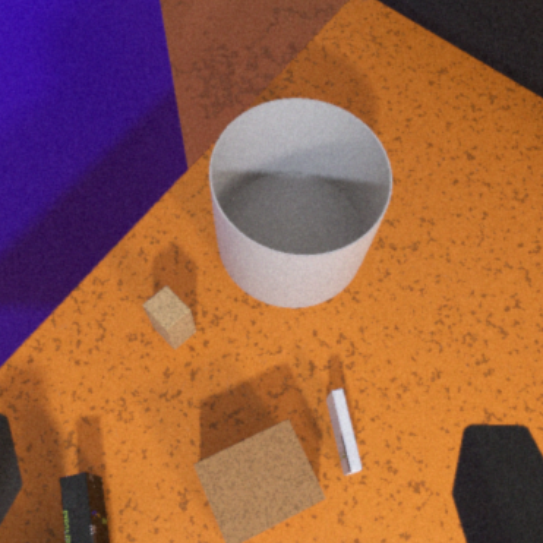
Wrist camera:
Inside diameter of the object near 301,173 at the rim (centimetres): 12.2 cm
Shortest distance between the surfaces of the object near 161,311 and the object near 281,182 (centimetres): 4.9 cm
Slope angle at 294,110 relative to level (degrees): 90°
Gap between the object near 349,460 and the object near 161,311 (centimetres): 11.2 cm
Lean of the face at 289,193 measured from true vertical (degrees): 90°
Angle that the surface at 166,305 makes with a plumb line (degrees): 90°
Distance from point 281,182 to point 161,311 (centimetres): 16.5 cm
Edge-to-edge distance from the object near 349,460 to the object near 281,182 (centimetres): 7.5 cm
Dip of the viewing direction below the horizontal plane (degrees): 67°
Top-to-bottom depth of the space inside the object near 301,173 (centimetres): 9.5 cm
